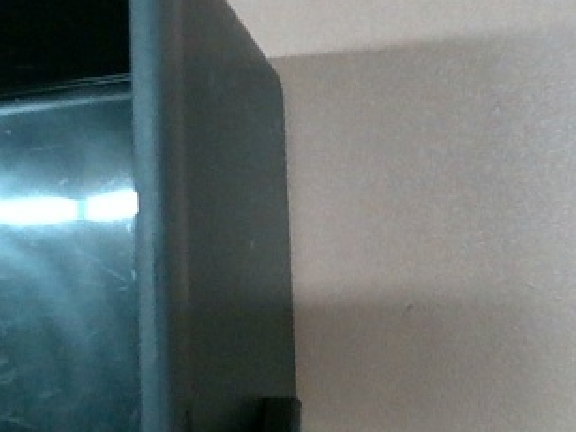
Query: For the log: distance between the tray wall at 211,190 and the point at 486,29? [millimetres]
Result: Around 98 millimetres, point to point.
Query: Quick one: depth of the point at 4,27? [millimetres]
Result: 163 millimetres or so.
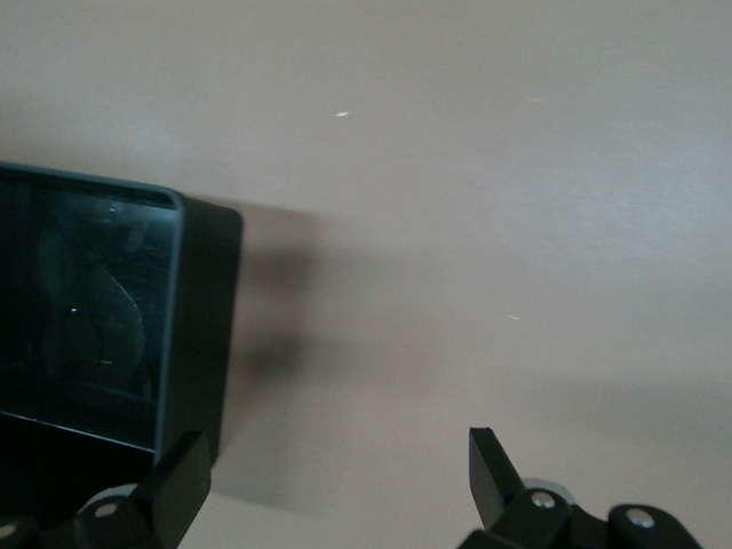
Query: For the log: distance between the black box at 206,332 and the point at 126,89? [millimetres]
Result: Around 213 millimetres, point to point.
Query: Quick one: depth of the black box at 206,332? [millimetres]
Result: 300 millimetres or so.
